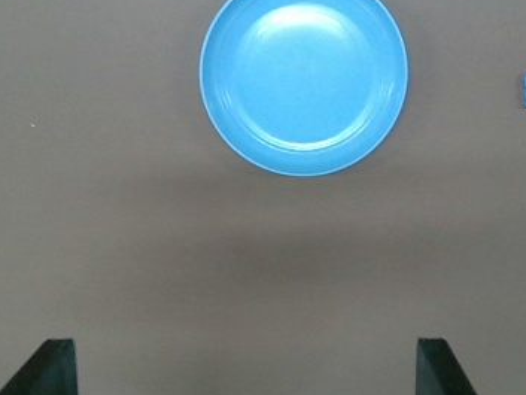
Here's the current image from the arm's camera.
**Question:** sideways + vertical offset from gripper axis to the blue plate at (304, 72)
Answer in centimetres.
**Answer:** right 2.9 centimetres and up 8.6 centimetres

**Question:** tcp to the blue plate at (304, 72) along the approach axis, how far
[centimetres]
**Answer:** 41.1 centimetres

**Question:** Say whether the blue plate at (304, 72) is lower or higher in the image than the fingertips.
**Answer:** higher

